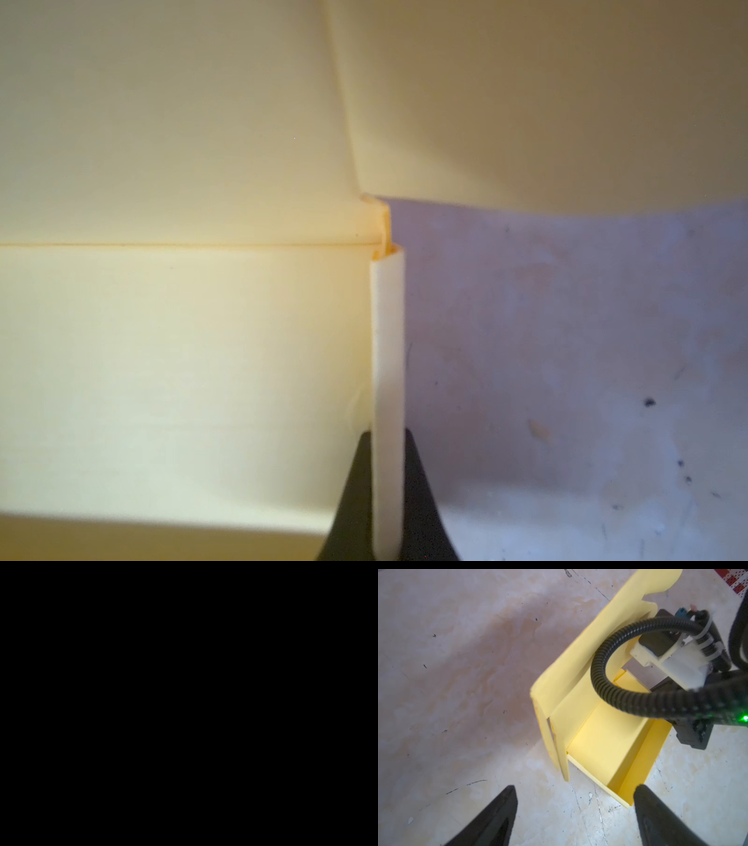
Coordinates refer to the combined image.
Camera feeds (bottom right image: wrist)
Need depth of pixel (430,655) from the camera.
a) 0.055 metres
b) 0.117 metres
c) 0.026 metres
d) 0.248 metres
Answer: d
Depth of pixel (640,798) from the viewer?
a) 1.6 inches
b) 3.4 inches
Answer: b
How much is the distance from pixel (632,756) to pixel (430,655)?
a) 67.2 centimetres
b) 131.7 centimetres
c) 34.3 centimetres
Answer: c
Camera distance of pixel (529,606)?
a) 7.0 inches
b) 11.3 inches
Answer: b
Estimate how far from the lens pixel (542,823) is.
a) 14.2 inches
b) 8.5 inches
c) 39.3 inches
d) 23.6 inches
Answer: b
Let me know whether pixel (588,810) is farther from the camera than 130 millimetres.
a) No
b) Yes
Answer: b
